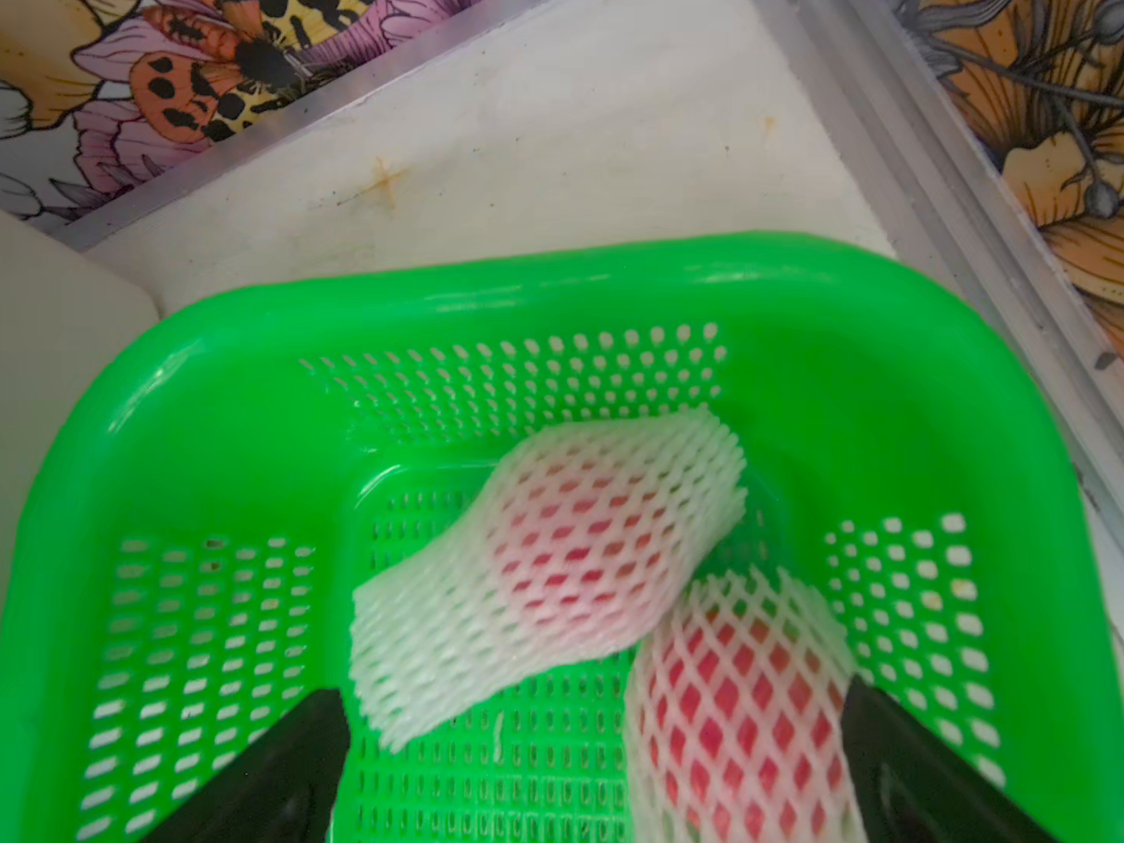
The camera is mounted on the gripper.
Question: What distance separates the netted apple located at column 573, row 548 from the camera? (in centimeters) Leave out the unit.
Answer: 14.6

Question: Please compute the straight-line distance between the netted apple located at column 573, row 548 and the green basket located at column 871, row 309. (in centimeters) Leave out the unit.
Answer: 9.6

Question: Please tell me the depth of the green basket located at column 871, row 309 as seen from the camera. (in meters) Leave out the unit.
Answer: 0.126

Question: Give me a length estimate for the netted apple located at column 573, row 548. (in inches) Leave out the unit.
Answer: 5.3

